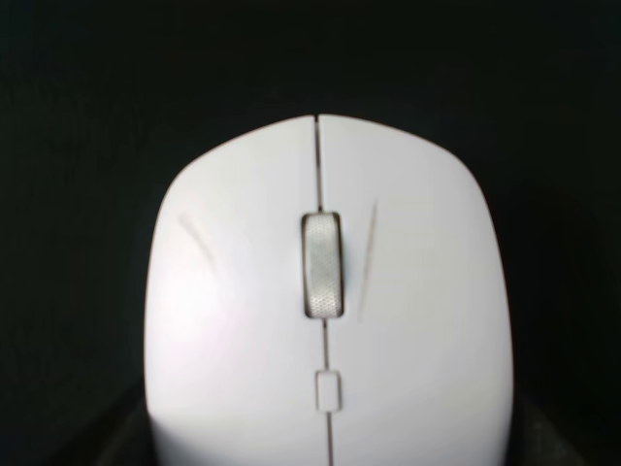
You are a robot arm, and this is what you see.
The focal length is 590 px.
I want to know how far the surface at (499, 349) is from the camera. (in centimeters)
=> Seen from the camera, the surface at (499, 349) lies at a depth of 10.2 cm.
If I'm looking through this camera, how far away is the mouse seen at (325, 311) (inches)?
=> The camera is separated from the mouse seen at (325, 311) by 3.9 in.
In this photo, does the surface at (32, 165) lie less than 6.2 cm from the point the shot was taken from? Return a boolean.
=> false
